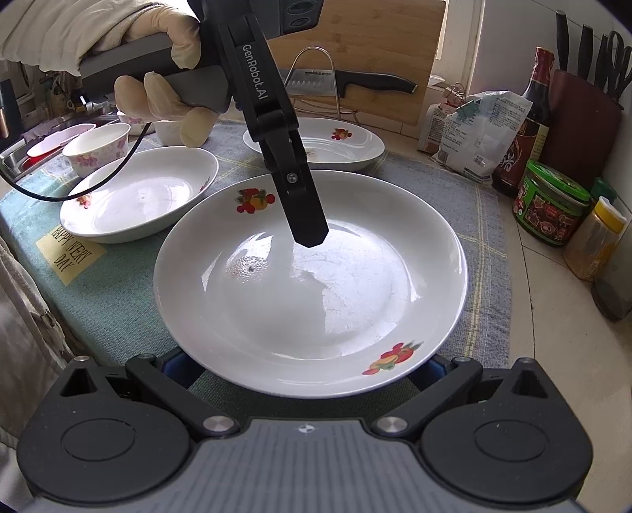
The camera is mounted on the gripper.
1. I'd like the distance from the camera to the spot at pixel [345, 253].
17.5 cm
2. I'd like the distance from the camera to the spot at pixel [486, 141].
32.5 cm
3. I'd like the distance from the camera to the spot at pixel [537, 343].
17.7 cm
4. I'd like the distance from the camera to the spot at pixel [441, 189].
33.4 cm
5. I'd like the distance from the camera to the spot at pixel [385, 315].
14.1 cm
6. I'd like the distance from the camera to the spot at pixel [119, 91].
12.3 cm
